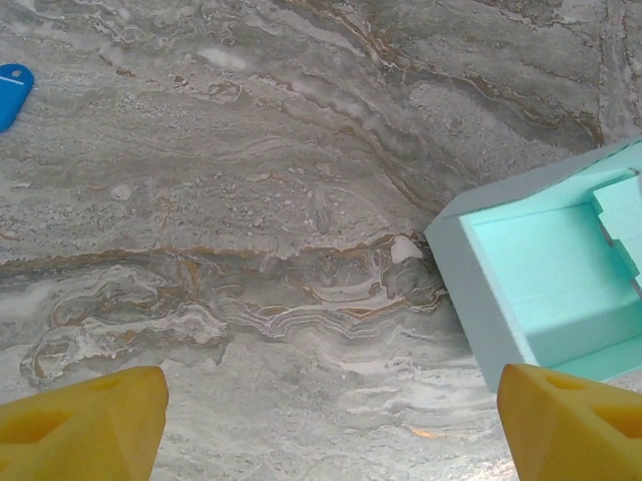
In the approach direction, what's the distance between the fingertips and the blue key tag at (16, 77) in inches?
Roughly 7.3 inches.
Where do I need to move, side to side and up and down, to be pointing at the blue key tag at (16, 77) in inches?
Left 7.6 inches; up 2.3 inches.
